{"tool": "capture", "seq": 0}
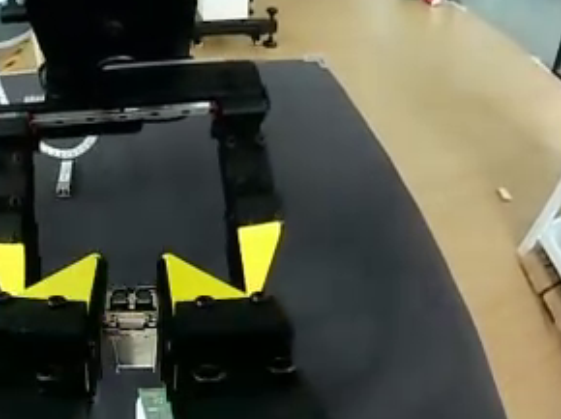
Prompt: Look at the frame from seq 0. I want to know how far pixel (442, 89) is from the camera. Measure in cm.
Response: Looks like 217.9 centimeters.

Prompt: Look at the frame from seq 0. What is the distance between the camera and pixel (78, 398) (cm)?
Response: Looks like 6.6 centimeters.

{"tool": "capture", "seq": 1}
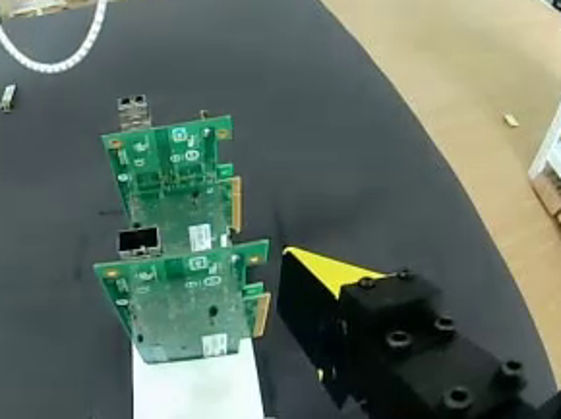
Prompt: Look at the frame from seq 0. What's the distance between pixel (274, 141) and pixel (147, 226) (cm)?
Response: Best guess: 20.0 centimeters.

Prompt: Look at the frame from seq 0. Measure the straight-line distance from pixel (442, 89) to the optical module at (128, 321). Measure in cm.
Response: Close to 238.7 centimeters.

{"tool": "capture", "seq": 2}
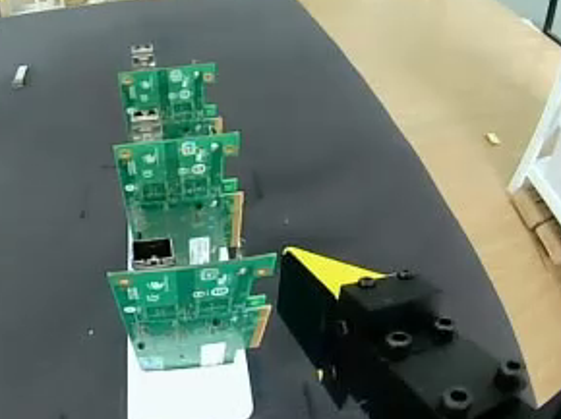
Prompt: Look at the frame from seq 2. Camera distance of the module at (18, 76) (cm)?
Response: Around 47.3 centimeters.

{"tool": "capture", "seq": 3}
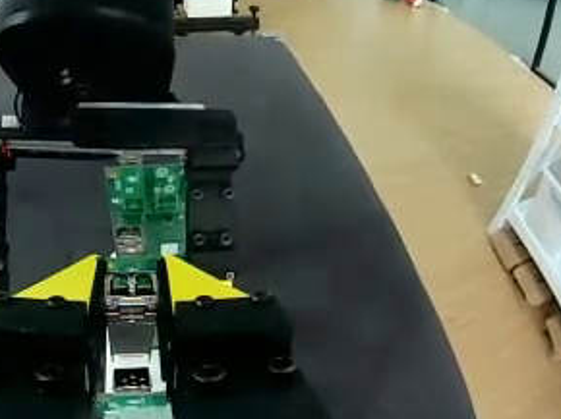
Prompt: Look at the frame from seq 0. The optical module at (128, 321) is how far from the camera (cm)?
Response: The depth is 11.8 centimeters.

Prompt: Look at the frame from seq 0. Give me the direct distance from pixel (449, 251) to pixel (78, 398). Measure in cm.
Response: The distance is about 149.2 centimeters.

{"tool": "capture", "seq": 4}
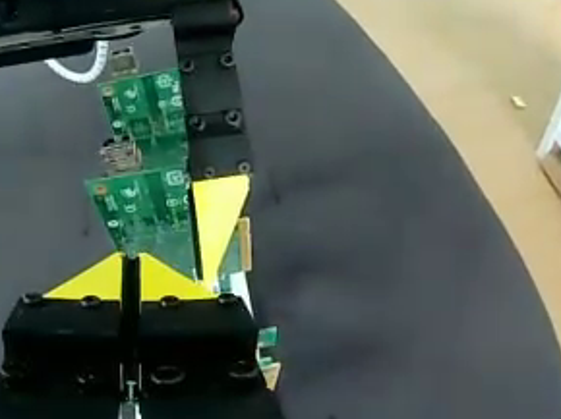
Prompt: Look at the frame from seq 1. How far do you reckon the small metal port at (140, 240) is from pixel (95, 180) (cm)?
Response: My estimate is 25.2 centimeters.

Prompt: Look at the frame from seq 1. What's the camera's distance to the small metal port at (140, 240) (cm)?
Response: The camera is 14.2 centimeters from the small metal port at (140, 240).

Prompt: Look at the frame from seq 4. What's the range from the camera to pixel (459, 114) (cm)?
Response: It's 151.4 centimeters away.

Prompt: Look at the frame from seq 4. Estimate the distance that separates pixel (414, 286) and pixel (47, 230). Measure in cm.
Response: roughly 30.1 centimeters

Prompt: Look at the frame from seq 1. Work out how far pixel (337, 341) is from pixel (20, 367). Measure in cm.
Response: It's about 25.4 centimeters.

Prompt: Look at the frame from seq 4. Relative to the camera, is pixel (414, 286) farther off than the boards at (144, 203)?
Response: Yes

